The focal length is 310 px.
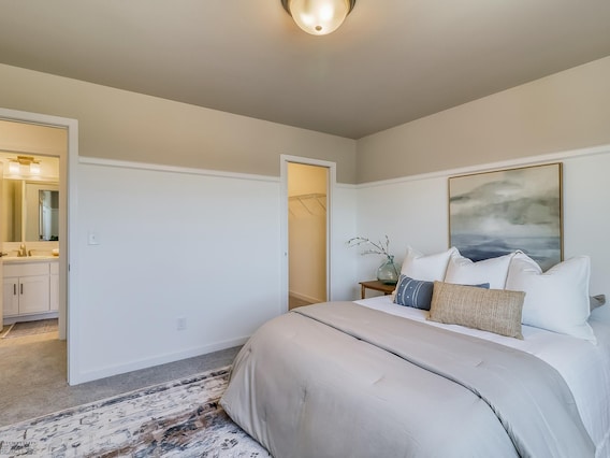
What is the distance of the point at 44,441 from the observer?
1.90 m

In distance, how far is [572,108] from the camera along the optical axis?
2.26m

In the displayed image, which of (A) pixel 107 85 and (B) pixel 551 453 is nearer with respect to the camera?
(B) pixel 551 453

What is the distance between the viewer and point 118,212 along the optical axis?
2.80 meters

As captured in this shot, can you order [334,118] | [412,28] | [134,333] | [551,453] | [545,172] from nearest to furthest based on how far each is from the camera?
[551,453], [412,28], [545,172], [134,333], [334,118]

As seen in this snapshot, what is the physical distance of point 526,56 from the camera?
6.88 ft

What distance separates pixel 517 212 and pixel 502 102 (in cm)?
97

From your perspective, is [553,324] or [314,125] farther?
[314,125]

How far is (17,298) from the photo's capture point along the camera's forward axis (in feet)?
13.8

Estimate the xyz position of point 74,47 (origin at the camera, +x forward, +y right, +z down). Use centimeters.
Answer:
(215, -152, -120)

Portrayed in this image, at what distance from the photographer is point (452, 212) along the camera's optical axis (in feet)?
9.90

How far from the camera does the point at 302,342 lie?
175 centimetres

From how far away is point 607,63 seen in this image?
6.89 feet

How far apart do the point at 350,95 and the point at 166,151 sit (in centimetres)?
178

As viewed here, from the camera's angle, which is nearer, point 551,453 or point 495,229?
point 551,453

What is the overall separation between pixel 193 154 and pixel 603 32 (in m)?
3.21

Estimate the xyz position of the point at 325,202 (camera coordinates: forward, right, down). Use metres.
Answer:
(4.39, 0.30, -0.37)

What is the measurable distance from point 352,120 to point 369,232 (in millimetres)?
1394

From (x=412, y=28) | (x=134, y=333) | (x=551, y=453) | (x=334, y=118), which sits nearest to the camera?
(x=551, y=453)

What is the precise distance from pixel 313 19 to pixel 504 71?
165cm

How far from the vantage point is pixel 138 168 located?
2.87 meters

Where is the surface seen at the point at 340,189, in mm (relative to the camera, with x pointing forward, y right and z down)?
(4124, 481, -517)

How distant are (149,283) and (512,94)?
3.59 metres
